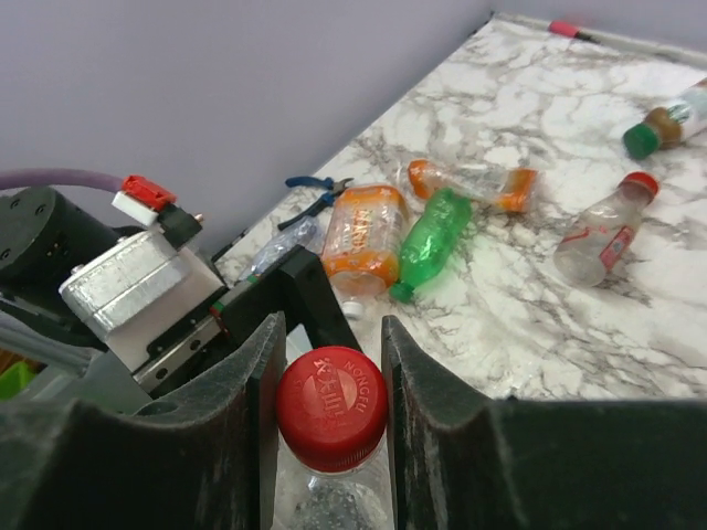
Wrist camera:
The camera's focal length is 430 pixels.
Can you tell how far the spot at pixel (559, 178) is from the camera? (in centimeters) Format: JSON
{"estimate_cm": 58.4}

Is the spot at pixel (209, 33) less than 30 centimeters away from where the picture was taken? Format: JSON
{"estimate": false}

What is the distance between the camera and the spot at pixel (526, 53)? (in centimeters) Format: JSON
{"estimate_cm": 73.7}

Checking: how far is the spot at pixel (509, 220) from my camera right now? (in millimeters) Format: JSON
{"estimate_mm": 582}

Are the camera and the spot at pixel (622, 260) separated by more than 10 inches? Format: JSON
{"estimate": true}

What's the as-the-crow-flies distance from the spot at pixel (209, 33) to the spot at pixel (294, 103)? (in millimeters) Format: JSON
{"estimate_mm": 175}

